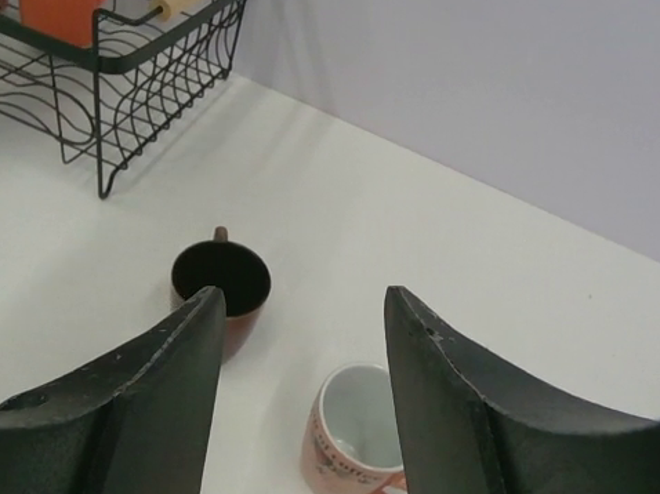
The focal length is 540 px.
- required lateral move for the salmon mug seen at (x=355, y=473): Right
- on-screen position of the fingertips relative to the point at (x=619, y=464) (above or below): Above
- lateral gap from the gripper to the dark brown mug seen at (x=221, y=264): 65 millimeters to the left
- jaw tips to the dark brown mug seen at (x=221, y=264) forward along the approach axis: 150 millimeters
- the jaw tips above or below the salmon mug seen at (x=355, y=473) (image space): Above
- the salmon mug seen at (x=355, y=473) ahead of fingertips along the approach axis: 6 millimeters
